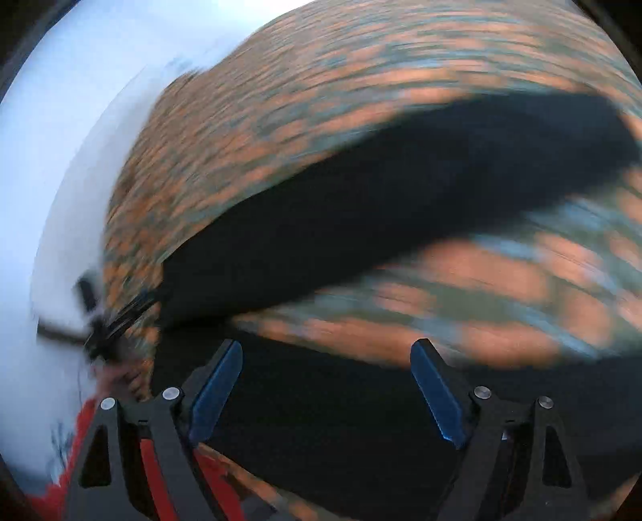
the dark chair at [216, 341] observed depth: Can't see any dark chair.
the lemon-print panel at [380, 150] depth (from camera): No lemon-print panel in this image.
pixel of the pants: [381, 208]
